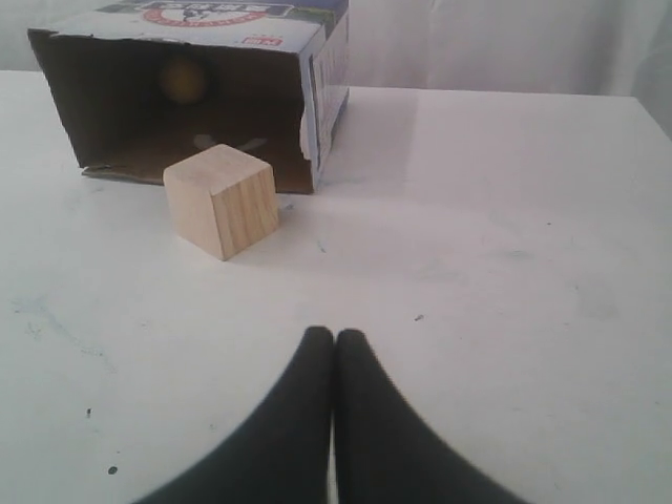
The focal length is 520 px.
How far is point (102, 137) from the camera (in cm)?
53.3
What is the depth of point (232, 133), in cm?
58.6
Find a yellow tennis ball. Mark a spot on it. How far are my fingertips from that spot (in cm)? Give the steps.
Where the fingertips would meet: pixel (332, 368), depth ≈ 12.0 cm
Yellow tennis ball: pixel (182, 77), depth ≈ 62.2 cm
Ahead = object depth − fingertip depth = 62.2 − 12.0 = 50.2 cm
Right of the fingertips ≈ -18.2 cm
Down from the fingertips ≈ -21.5 cm
Distance = √(ahead² + right² + down²) = √(50.2² + (-18.2)² + (-21.5)²) = 57.6 cm
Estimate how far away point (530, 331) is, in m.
0.334
